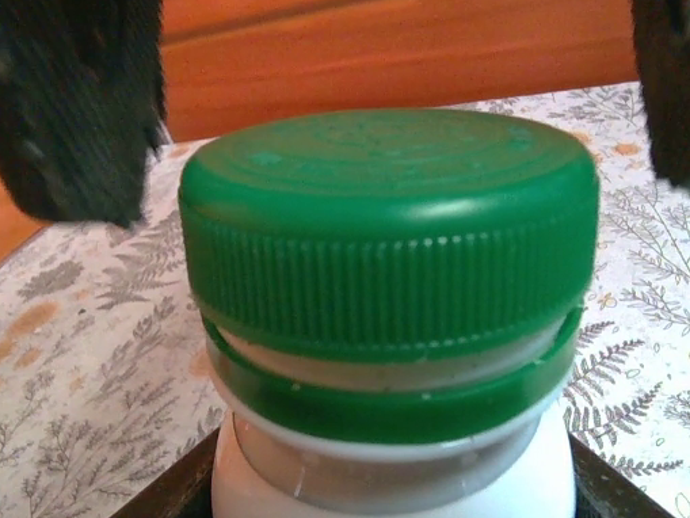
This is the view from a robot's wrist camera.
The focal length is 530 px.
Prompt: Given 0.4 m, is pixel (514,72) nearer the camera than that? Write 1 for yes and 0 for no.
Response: 0

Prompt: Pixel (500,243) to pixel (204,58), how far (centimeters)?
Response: 74.9 cm

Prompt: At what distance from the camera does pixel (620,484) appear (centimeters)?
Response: 6.7 cm

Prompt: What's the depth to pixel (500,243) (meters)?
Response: 0.040 m

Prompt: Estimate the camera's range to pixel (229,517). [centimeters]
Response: 6.2 cm

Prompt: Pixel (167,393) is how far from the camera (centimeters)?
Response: 33.7 cm

